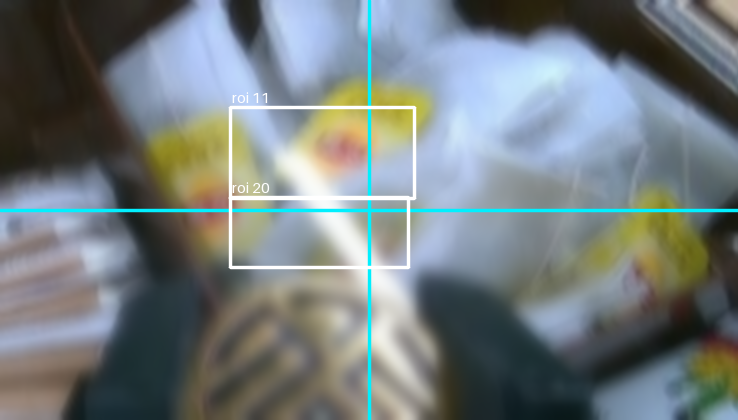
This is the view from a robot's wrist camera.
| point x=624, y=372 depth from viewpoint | 16 centimetres. |
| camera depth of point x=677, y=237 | 18 centimetres. |
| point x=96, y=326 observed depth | 13 centimetres. |
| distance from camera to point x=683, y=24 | 18 centimetres. |
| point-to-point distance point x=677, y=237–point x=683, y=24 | 5 centimetres. |
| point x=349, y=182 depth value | 14 centimetres. |
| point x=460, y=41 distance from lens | 18 centimetres. |
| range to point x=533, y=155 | 17 centimetres. |
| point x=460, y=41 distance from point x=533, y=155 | 4 centimetres. |
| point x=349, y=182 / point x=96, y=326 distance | 6 centimetres. |
